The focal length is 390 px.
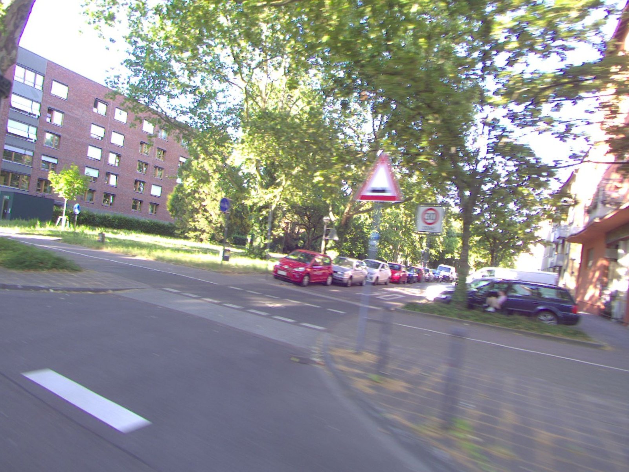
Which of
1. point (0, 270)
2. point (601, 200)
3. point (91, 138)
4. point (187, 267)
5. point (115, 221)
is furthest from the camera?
point (91, 138)

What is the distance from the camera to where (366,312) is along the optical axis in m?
11.6

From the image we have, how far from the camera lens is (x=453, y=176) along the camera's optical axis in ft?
43.2

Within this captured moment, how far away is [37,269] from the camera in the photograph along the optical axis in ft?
32.3

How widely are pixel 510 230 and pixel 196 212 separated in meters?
34.2

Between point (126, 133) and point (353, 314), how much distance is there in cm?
6061

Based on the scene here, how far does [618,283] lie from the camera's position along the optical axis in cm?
1886

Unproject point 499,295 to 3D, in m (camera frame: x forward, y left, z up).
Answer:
(13.76, -6.49, -2.00)

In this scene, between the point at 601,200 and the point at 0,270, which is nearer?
the point at 0,270

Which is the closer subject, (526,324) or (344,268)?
(526,324)

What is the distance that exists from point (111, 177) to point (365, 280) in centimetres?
5147

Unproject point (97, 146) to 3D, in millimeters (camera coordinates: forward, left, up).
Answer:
(56149, 31783, 12544)

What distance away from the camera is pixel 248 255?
30330 mm

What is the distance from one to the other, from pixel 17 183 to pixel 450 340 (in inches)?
2358

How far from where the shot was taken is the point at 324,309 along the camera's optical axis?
10.6 m

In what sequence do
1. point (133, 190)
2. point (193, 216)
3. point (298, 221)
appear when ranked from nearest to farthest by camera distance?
1. point (298, 221)
2. point (193, 216)
3. point (133, 190)

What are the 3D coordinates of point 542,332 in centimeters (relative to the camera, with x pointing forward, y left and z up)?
(1099, -638, -259)

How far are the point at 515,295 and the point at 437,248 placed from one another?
68.1 meters

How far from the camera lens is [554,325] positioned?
11565mm

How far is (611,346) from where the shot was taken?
34.8ft

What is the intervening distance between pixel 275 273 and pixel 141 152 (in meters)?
55.0

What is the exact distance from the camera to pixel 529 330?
11006mm

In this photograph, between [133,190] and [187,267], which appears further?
[133,190]
